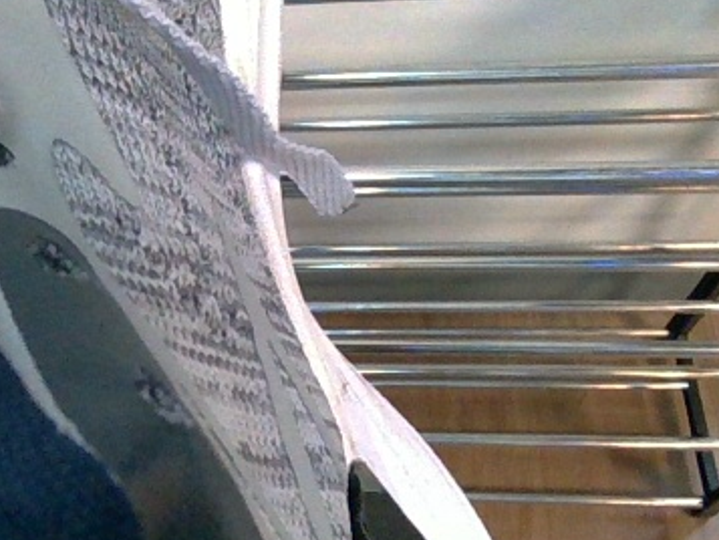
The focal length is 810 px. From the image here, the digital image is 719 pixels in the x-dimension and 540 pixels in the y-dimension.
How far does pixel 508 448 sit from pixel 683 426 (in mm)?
157

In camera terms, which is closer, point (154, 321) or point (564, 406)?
point (154, 321)

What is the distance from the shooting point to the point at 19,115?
2.55 inches

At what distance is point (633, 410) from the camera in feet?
2.536

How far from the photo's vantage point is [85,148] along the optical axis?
7.0cm

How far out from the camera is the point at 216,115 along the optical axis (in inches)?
4.00

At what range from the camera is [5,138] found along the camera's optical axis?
0.063 metres

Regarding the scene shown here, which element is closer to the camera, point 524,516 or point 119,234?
point 119,234

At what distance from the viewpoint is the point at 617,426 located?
76.3cm

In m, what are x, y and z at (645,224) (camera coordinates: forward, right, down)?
(0.673, 0.222, -0.034)

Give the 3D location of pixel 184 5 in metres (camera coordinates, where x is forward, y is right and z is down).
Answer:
(0.108, -0.024, -0.036)

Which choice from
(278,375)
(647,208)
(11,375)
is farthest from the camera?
(647,208)

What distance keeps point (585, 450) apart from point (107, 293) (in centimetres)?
74.4

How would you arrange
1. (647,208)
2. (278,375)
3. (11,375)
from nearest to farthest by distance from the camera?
(11,375)
(278,375)
(647,208)

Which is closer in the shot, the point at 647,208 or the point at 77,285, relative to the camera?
the point at 77,285

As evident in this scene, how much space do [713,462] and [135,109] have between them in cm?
74.0

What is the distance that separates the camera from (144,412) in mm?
62

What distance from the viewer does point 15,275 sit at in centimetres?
5.9

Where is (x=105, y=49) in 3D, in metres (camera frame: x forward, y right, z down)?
(0.077, -0.025, -0.022)

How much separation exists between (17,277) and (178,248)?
0.019 meters

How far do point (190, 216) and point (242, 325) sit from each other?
0.012 metres

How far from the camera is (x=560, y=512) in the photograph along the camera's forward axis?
73.5 centimetres

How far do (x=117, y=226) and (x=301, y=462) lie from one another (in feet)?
0.099
